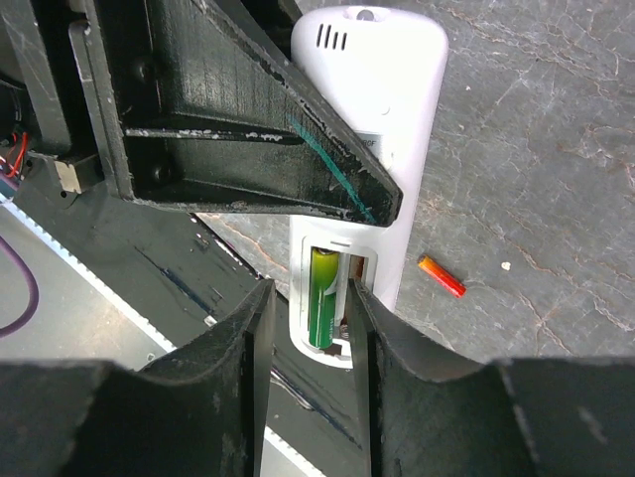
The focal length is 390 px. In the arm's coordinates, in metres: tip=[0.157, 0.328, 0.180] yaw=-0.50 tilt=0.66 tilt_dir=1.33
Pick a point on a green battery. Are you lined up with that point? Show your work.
Green battery: at (324, 260)
Spot straight below the gripper: (310, 286)
Offset right in the picture ≈ 0.006 m
Offset up in the picture ≈ 0.011 m
Picture right, in the arm's axes = (cos(yaw), sin(yaw)) = (cos(-0.50), sin(-0.50)) = (0.878, -0.479)
Picture up, in the arm's axes = (-sin(yaw), cos(yaw)) = (0.479, 0.878)
Move = offset right × picture right + offset up × picture up = 0.006 × (0.878, -0.479) + 0.011 × (0.479, 0.878) = (0.011, 0.007) m
New position = tip + move = (0.157, 0.328) + (0.011, 0.007) = (0.168, 0.335) m
Distance to move = √(0.011² + 0.007²) = 0.013 m
Lined up (within 0.02 m)? 0.013 < 0.02, so yes
